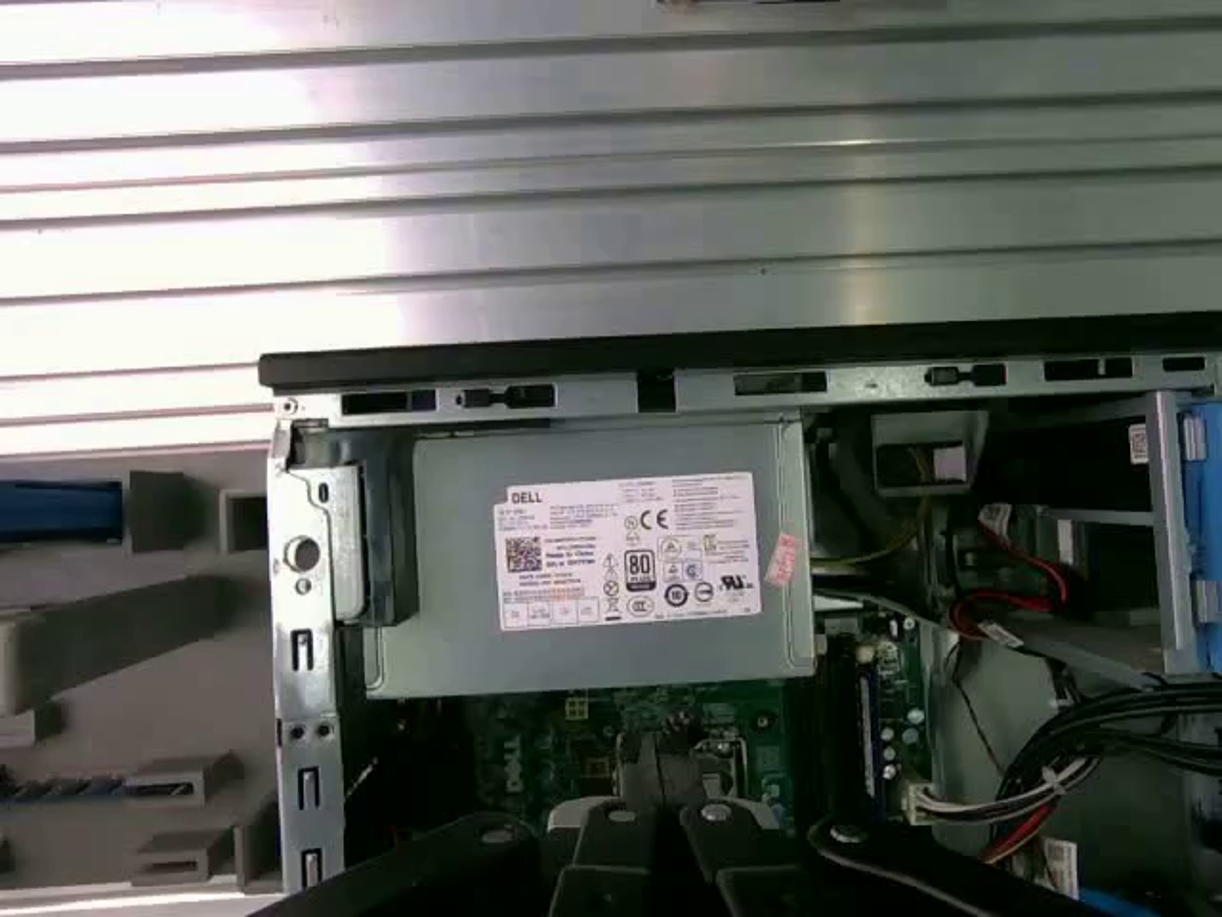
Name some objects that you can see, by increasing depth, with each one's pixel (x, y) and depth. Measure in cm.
black cable bundle: [1093, 730]; 30.6 cm
green circuit board: [904, 749]; 35.8 cm
green circuit board: [533, 753]; 36.0 cm

